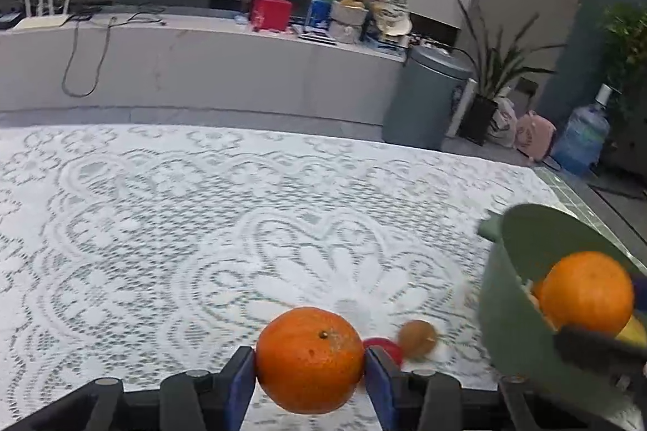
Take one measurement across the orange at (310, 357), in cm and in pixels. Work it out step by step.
True size ≈ 4.0 cm
Edges: (310, 307), (310, 414)
Size in the image = 414 − 307 = 107 px
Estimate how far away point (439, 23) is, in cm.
167.8
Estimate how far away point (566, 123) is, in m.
2.231
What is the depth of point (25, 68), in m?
1.076
